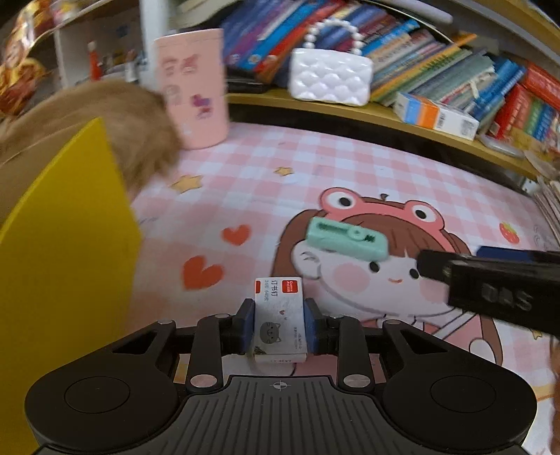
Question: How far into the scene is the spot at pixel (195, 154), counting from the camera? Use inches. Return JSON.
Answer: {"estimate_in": 12.4}

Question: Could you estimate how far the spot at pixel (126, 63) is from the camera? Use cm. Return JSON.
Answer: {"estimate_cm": 48.7}

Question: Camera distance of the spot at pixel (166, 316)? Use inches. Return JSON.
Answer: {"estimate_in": 6.6}

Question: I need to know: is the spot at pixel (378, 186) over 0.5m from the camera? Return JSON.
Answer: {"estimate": false}

